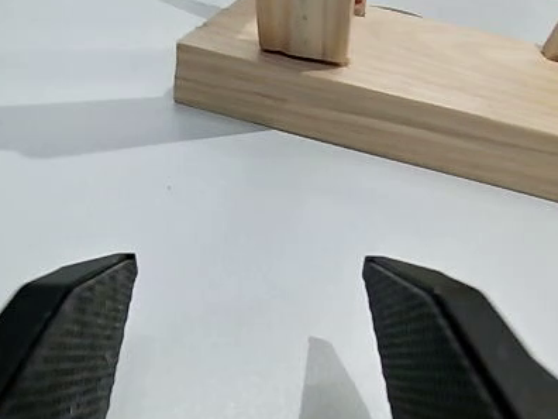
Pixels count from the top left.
1. What's the depth to the point at (13, 188)?
133mm
2. Measure the straight-line distance from the point at (13, 188) to the point at (458, 361).
135mm
3. Please report the distance between the lens and the point at (117, 105).
190mm
4. Find the distance between the point at (482, 168) and the point at (522, 90).
53mm
5. i need the depth for the point at (522, 90)
218mm
6. which one closer to camera, the point at (116, 360) or the point at (458, 361)?
the point at (458, 361)
7. Tell me the distance from the viewpoint to the point at (268, 234).
140mm
8. I'm wondering how far the point at (117, 105) is from the point at (268, 234).
99mm
